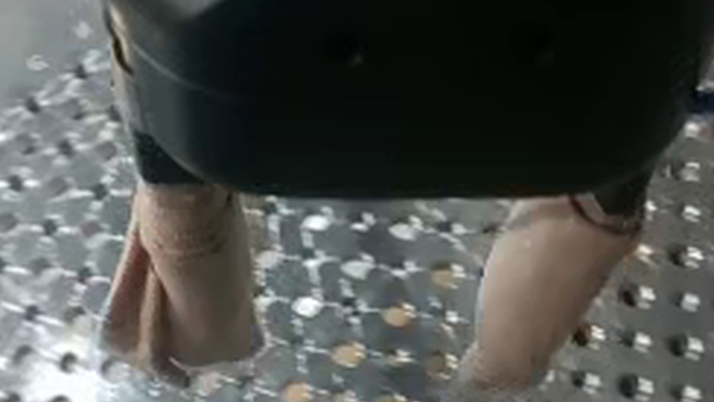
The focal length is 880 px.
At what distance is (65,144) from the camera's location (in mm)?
294

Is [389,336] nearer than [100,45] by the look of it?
Yes

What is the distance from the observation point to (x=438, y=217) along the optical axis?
28.2cm

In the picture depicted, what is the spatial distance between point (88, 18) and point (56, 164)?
55mm

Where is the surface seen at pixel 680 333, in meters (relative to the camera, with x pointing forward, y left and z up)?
(0.268, -0.097, -0.040)

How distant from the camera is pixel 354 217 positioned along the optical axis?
0.283 meters

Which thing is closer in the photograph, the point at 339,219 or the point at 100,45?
the point at 339,219

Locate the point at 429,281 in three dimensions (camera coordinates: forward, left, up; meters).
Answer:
(0.275, -0.023, -0.025)

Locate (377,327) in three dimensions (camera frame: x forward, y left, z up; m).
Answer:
(0.269, -0.006, -0.039)

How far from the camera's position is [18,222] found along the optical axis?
28.4 cm

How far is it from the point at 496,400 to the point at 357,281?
0.056m

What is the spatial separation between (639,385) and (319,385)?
0.312ft

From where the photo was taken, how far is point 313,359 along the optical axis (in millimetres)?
266

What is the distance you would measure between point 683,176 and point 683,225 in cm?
1.8

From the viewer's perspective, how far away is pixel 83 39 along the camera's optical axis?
1.008 ft

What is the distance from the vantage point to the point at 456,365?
0.265 metres

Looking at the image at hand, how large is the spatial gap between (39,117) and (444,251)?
142mm

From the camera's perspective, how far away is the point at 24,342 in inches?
10.61

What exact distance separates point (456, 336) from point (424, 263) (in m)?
0.025

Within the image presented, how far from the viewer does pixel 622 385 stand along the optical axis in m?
0.264
